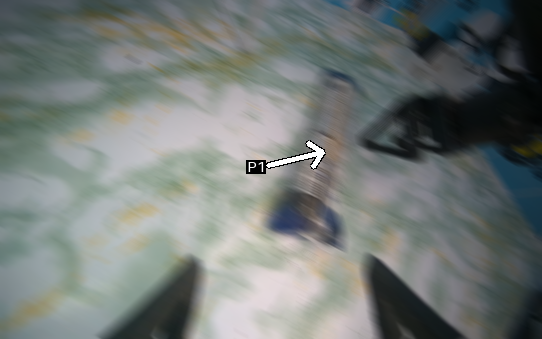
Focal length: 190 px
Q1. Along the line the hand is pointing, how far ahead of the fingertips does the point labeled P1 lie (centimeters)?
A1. 14.6cm

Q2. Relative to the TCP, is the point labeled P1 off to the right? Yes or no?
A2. yes

